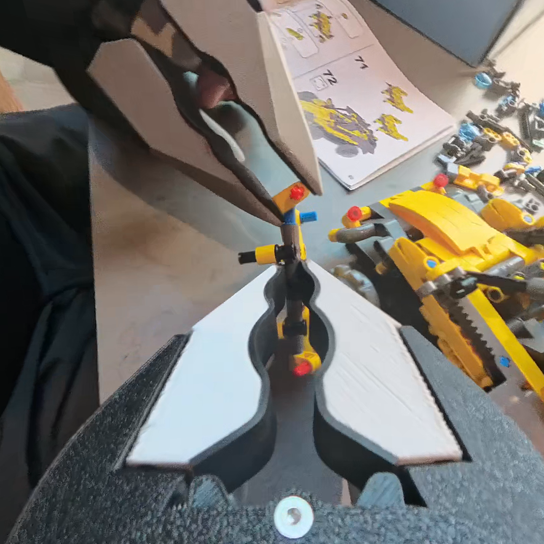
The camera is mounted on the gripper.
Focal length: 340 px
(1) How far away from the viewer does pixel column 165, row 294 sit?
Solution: 0.185 m
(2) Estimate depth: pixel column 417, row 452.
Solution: 0.060 m
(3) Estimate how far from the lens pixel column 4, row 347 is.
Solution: 0.230 m
